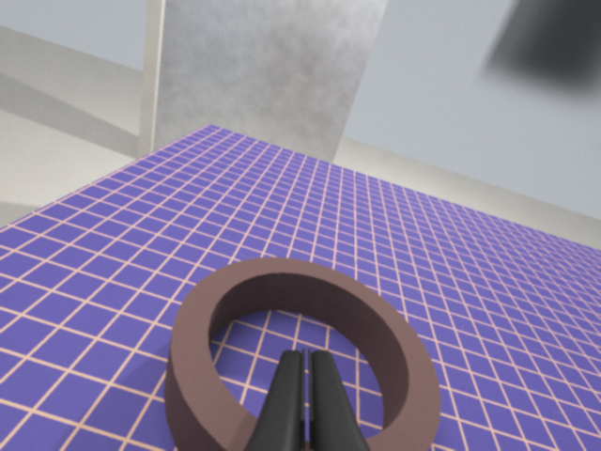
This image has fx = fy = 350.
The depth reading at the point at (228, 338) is 0.148 meters.
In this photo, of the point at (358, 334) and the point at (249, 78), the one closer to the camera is the point at (358, 334).
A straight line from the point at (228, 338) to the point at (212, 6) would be 1.371 meters long.
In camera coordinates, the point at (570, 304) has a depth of 0.267 meters.
